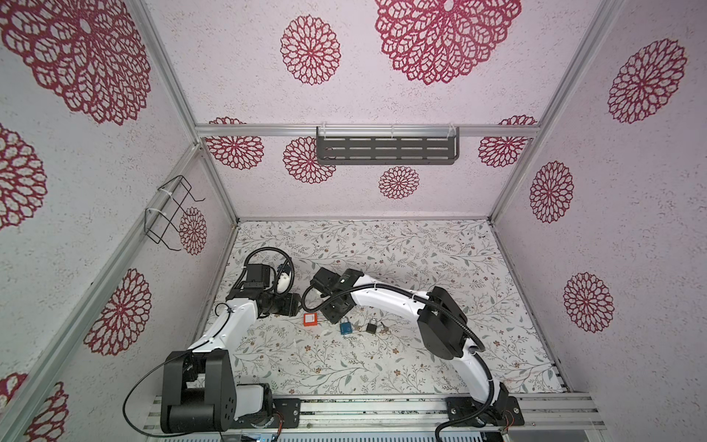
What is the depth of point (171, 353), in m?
0.441
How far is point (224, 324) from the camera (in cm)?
51.7
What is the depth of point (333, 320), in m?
0.801
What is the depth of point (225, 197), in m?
1.156
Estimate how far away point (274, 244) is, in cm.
114.4
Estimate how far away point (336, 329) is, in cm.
91.4
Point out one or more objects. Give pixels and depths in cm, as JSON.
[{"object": "black small padlock", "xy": [372, 329], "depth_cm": 91.5}]
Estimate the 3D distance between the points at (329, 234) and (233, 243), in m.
0.408
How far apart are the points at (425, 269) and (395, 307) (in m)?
0.522
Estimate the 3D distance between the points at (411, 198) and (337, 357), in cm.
72.8
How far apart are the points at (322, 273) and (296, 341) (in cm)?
30.3
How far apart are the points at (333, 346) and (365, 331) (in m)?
0.116
